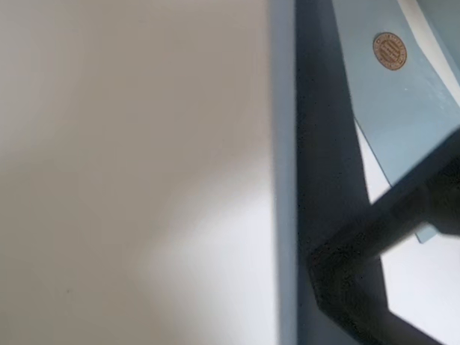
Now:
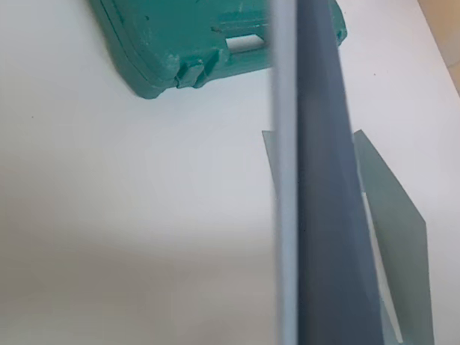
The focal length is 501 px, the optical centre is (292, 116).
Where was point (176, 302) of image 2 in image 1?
[193, 159]
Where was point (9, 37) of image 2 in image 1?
out of view
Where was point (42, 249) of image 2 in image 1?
out of view
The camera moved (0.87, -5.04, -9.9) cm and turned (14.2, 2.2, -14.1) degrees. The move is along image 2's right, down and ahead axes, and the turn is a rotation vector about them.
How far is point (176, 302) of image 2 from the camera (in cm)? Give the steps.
Match in image 1: (193, 159)
Lens distortion: small, but non-square pixels can throw off triangulation
Depth by eye ≈ 33.5 cm
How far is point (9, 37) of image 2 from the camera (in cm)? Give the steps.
Match in image 1: out of view, so can't triangulate
Depth by eye ≈ 34.7 cm
